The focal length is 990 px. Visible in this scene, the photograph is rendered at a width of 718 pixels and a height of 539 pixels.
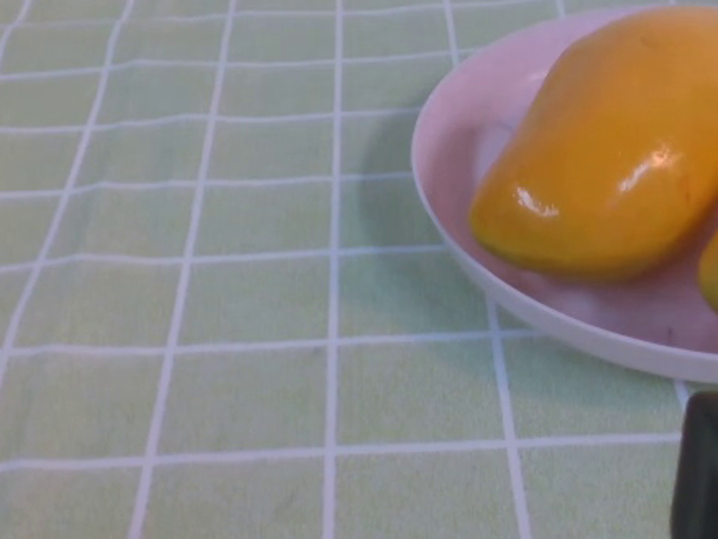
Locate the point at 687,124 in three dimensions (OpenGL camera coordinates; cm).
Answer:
(9.3, 4.1, -27.9)

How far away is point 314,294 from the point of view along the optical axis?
1.028 feet

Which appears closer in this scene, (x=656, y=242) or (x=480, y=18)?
(x=656, y=242)

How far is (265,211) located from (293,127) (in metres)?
0.051

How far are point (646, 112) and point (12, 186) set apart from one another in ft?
0.738

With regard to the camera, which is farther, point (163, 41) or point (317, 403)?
point (163, 41)

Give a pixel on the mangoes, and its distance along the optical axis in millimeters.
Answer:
(625, 145), 275 millimeters

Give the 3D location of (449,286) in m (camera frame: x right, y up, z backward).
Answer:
(0.029, -0.005, -0.312)

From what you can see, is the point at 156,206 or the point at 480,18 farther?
the point at 480,18

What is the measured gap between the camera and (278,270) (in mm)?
323

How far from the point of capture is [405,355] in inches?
11.50

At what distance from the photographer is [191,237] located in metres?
0.338

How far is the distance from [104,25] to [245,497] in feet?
0.879

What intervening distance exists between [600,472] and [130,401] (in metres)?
0.132

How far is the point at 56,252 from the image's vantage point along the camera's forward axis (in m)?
0.337

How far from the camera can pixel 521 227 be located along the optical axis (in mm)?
277

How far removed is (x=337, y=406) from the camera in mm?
280

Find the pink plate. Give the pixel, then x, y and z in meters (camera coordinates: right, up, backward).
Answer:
(436, 178), at (0.026, 0.031, -0.335)

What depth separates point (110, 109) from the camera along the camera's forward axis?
1.309 feet
